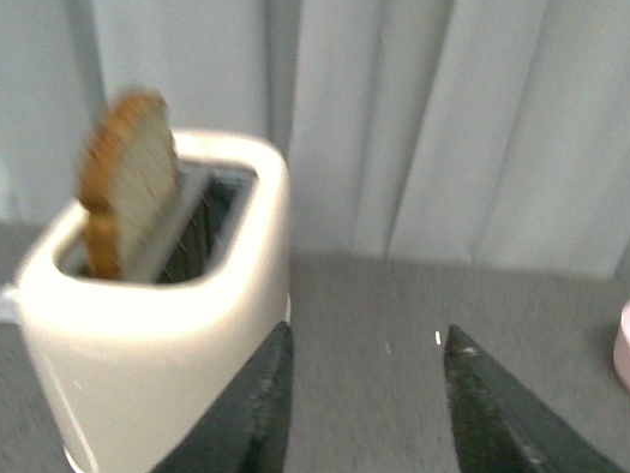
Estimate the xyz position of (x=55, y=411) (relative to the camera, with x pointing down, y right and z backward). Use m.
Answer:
(0.098, -0.146, -0.265)

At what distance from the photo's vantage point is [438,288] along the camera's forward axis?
1.704 ft

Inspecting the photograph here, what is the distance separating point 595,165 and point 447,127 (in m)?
0.159

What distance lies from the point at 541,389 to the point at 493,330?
75mm

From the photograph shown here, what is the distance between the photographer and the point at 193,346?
228mm

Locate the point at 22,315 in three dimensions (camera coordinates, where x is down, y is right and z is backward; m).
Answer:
(0.038, -0.143, -0.233)

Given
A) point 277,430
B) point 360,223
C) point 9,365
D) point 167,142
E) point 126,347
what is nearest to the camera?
point 277,430

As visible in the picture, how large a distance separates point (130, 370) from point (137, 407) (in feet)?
0.092

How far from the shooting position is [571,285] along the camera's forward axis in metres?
0.545

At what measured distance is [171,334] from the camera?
0.223 metres

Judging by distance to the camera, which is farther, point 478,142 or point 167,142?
point 478,142

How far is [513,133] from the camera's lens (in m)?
0.473

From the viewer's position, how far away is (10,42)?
0.447 metres

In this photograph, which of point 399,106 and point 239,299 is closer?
point 239,299

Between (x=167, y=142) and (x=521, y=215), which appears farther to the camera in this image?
(x=521, y=215)

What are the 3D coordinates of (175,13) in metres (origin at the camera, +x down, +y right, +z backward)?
(-0.195, -0.122, -0.424)

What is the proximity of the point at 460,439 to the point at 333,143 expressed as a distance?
41.3cm

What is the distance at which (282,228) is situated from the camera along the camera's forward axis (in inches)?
12.68

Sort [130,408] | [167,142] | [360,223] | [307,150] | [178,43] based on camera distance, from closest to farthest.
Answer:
[130,408], [167,142], [178,43], [307,150], [360,223]

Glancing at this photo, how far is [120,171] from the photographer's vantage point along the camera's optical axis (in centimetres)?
22.8

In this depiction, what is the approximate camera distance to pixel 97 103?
488 millimetres

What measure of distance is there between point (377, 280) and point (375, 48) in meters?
0.235

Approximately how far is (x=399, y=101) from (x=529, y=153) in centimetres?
14.3
